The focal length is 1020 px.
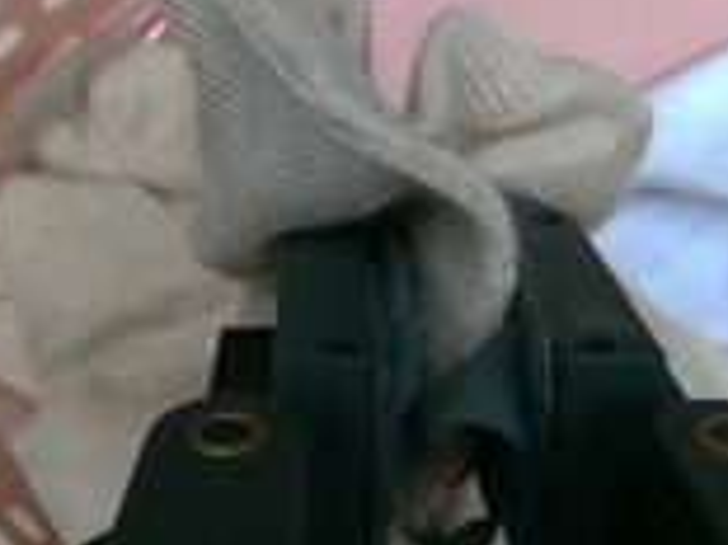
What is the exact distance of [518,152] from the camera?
0.116 m

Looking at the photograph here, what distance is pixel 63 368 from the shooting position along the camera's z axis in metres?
0.198

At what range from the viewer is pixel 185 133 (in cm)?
20.5

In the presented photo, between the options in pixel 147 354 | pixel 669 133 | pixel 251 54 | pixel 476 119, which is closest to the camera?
pixel 251 54

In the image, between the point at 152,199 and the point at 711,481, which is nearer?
the point at 711,481

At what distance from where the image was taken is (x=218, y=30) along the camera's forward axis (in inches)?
3.73

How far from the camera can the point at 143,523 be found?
6.4 cm

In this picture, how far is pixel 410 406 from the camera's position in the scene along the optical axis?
9.2cm

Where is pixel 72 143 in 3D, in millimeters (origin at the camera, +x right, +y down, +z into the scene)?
(-59, -26, 203)

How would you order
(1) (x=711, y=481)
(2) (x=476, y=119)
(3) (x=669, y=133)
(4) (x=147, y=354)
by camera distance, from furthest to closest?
(3) (x=669, y=133) → (4) (x=147, y=354) → (2) (x=476, y=119) → (1) (x=711, y=481)

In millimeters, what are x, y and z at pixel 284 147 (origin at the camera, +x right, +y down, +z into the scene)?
(-8, -12, 97)

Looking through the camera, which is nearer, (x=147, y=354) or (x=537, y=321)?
(x=537, y=321)

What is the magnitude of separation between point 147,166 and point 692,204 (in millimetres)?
110

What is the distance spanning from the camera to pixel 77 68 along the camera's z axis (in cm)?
20.9

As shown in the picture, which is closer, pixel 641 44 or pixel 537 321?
pixel 537 321

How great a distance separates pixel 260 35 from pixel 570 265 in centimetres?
3.6

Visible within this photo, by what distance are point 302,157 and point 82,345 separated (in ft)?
0.377

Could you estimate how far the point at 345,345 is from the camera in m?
0.084

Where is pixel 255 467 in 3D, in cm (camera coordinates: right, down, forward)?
(-0.7, 1.3, 7.0)

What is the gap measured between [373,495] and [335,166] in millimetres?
31

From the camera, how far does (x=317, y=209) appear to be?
0.336 feet

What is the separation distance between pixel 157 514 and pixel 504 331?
4.1 cm
